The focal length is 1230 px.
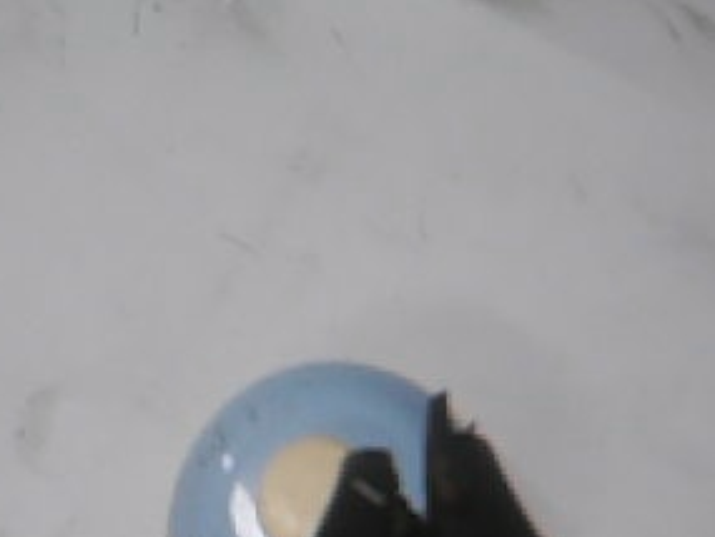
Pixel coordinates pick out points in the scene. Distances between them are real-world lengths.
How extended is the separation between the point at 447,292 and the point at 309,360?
32mm

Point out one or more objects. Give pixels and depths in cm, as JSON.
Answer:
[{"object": "bell", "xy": [262, 515], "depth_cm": 20.4}]

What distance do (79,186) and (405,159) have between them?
7.2cm

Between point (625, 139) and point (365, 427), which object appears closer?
point (365, 427)

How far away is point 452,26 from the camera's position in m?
0.281

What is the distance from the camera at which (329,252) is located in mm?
263

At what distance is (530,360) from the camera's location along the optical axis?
0.252 meters

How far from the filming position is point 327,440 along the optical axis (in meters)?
0.207

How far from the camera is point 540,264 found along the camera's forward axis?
0.849ft

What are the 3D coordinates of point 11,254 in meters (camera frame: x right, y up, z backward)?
(-0.074, 0.003, -0.267)

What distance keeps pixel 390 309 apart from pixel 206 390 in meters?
0.041

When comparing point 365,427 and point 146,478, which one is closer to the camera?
point 365,427

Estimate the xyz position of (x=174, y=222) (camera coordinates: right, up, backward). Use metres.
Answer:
(-0.039, 0.010, -0.268)

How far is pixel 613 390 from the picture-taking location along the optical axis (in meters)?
0.249

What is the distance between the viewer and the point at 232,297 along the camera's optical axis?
0.261 m

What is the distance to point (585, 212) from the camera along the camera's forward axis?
0.862ft

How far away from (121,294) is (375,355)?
55 millimetres

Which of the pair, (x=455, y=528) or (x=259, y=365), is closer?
(x=455, y=528)
